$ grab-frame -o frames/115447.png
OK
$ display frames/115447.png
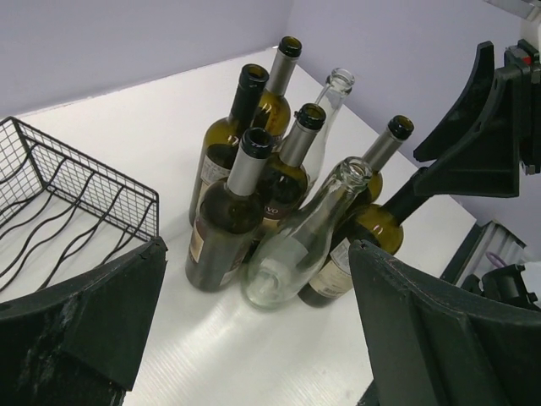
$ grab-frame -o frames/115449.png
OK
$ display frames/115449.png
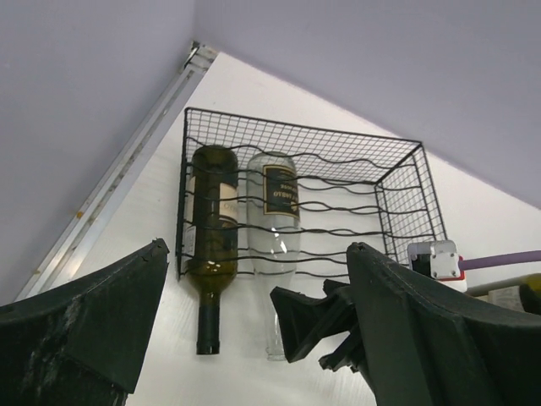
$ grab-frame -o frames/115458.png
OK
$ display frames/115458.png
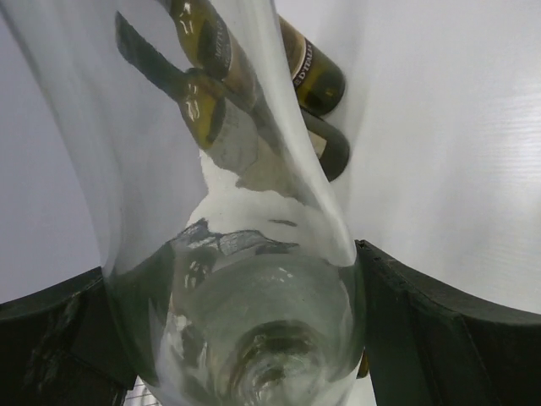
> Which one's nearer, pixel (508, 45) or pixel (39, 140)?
Pixel (508, 45)
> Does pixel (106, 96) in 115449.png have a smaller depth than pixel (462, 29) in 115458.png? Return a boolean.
False
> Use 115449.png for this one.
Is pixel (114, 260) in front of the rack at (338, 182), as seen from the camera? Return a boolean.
True
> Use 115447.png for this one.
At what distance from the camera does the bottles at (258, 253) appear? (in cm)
About 43.8 centimetres
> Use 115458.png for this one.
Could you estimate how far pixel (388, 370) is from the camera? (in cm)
About 10.3 centimetres
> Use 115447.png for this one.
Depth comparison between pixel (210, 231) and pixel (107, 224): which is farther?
Pixel (107, 224)
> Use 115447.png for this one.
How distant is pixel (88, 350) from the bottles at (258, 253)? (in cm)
About 35.2 centimetres
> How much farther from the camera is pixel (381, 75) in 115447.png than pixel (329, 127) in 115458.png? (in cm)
43.6 centimetres
